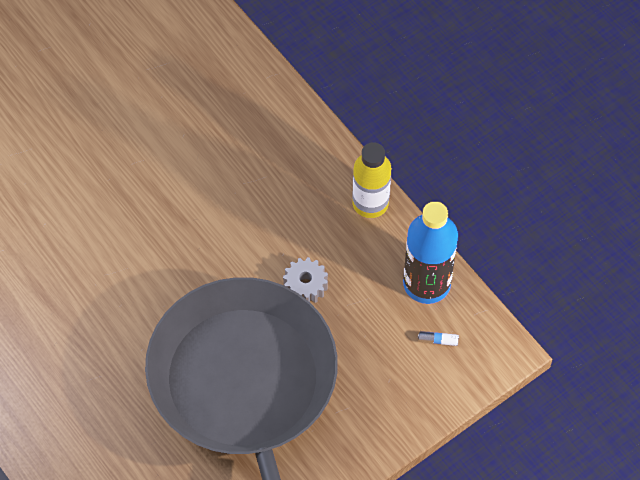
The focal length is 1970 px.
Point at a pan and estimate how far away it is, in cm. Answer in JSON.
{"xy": [242, 367], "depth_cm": 249.6}
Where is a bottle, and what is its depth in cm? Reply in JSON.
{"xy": [371, 181], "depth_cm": 251.4}
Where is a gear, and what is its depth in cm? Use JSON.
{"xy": [306, 273], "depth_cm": 254.3}
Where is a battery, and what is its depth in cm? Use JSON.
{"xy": [438, 338], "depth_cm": 250.5}
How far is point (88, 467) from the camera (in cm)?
243.8
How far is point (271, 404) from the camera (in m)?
2.47
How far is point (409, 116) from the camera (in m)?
3.74
